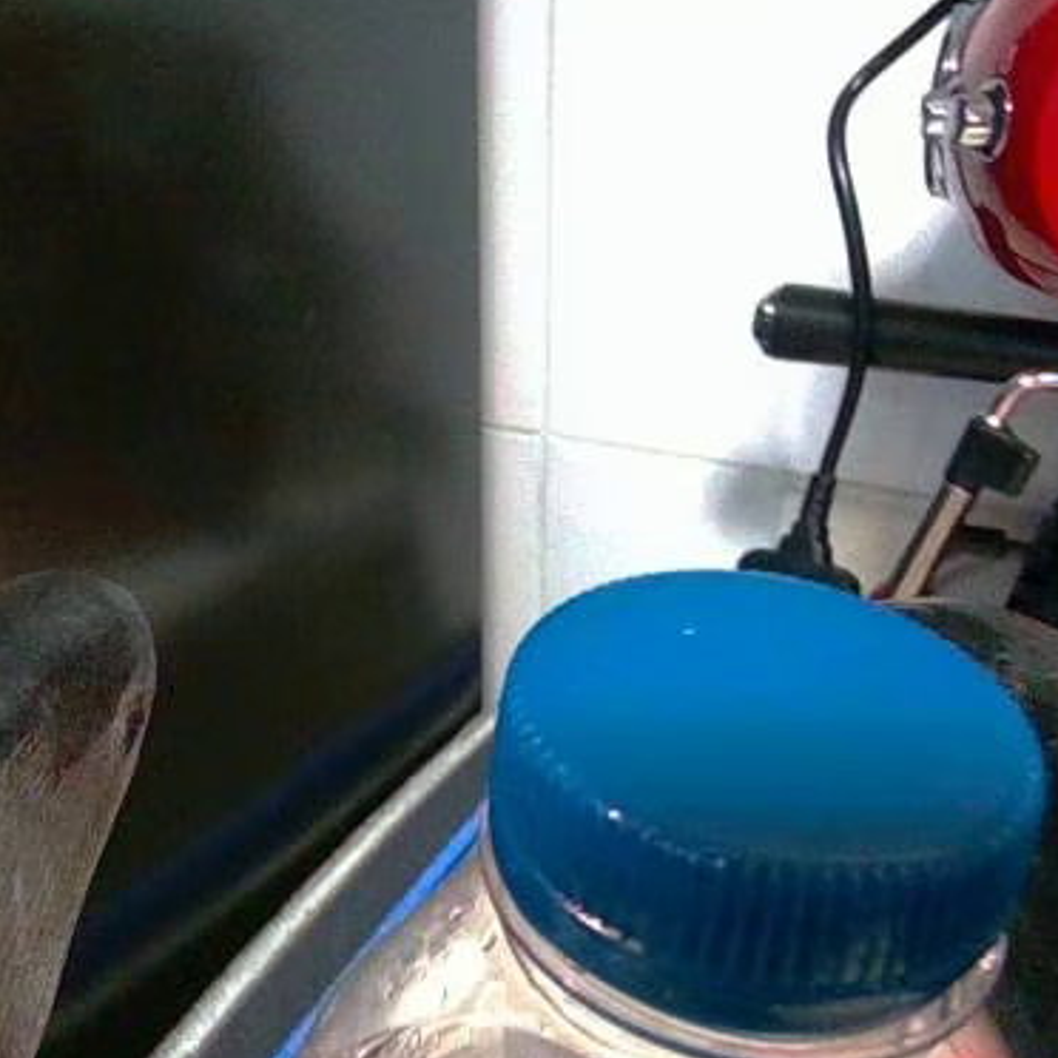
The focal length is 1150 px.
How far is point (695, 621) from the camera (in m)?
0.076
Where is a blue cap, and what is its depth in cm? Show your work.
Position in the image: (766, 800)
Opposite edges: (492, 765), (1035, 843)
Size in the image = √((1035 − 492)² + (843 − 765)²) = 549 px
True size ≈ 3.1 cm
Depth = focal length × true size / size in the image = 1150 × 3.1 / 549 = 6.5 cm
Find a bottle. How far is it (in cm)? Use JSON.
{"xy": [684, 1019], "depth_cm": 6.4}
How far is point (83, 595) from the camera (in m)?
0.090
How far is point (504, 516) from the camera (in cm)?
60.4
